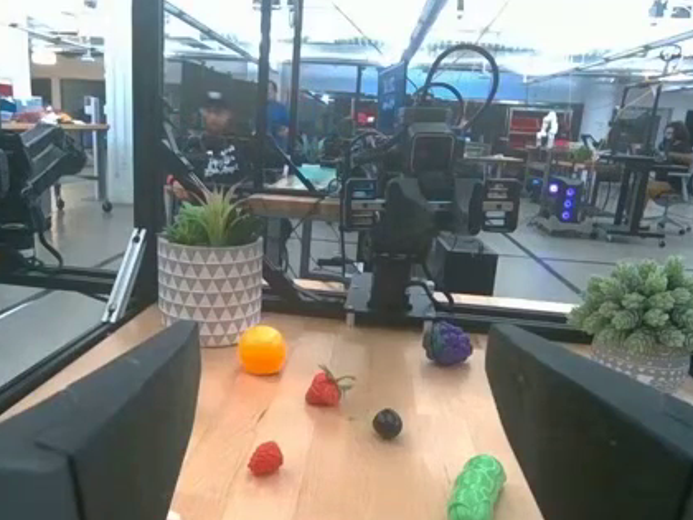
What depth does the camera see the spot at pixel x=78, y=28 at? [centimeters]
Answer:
It's about 480.9 cm away.
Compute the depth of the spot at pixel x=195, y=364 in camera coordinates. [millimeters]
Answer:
The camera is 97 mm from the spot at pixel x=195, y=364.
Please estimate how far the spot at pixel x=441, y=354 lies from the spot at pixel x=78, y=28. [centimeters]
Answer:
Best guess: 543.2 cm.
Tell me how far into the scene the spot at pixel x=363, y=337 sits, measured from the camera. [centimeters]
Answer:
71.7 cm from the camera.
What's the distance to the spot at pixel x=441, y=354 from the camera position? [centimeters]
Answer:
Roughly 63.4 cm.
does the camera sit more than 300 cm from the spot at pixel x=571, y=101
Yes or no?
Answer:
Yes.
